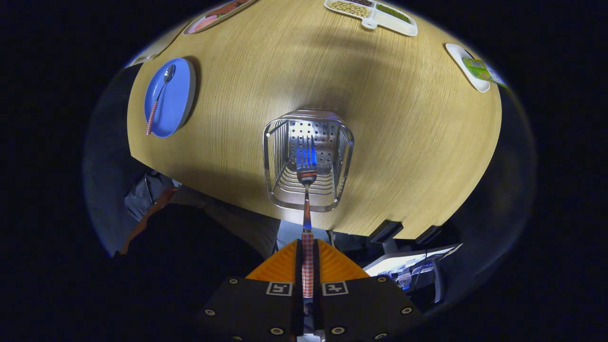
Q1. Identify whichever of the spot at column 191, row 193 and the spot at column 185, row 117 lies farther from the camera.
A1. the spot at column 191, row 193

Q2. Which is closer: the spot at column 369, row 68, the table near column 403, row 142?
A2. the spot at column 369, row 68

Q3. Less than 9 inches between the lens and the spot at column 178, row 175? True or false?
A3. false

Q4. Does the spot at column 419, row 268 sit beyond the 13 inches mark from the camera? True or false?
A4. true

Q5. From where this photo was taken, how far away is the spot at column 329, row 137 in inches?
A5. approximately 8.1 inches

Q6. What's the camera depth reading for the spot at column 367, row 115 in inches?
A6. approximately 7.3 inches

